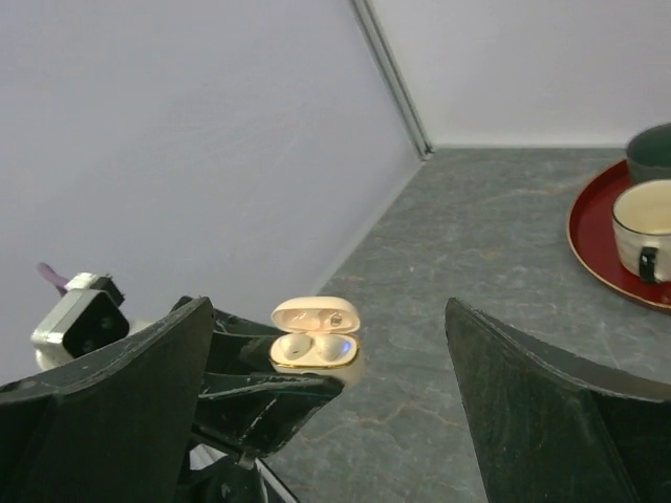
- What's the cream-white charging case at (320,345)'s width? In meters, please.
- about 0.047 m
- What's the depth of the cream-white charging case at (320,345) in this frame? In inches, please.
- about 9.0 in
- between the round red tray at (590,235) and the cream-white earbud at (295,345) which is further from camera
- the round red tray
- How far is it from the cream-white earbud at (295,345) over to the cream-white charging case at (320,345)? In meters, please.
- about 0.014 m
